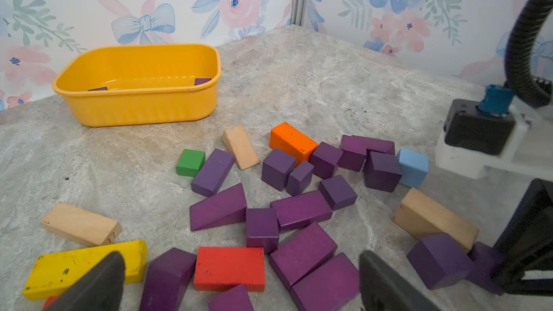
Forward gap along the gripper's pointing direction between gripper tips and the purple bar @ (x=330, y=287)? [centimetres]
5.8 cm
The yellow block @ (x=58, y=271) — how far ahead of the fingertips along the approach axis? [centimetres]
6.8 cm
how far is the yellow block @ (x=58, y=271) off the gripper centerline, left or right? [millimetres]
156 mm to the left
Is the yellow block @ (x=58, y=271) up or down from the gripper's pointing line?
down
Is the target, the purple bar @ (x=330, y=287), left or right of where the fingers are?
right
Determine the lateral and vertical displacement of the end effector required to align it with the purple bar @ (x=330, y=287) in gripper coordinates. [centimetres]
7.2 cm to the right, then 11.5 cm down
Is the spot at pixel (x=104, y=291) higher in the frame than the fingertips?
no
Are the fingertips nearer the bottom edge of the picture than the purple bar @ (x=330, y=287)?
no
